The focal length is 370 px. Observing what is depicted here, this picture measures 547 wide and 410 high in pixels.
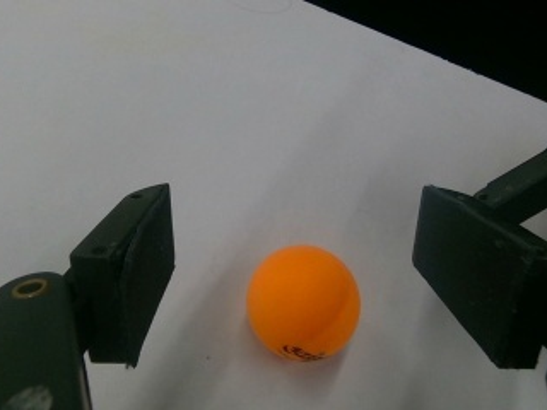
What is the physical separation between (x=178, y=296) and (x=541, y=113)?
282 mm

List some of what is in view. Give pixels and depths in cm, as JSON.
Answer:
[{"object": "orange ball", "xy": [303, 303], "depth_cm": 11.6}]

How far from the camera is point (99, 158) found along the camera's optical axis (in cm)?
17.5

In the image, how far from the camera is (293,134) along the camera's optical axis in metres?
0.212

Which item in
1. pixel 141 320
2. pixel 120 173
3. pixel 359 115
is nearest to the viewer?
pixel 141 320

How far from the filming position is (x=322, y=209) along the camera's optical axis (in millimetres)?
185

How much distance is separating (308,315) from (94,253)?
2.78 inches

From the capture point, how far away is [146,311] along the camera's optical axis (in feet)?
0.257

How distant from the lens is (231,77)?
230 millimetres

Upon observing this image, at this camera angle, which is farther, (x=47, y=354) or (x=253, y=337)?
(x=253, y=337)

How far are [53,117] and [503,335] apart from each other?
0.204 metres

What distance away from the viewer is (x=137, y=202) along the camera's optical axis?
0.280ft

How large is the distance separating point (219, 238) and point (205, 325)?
39 mm

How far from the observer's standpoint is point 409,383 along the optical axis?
0.475ft

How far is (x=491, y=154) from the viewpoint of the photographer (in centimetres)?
23.7

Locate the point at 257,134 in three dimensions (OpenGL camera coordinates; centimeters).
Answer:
(-0.9, 3.9, -20.6)

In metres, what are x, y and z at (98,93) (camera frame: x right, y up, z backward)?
(-0.097, 0.062, -0.199)

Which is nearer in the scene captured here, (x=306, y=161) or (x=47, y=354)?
(x=47, y=354)
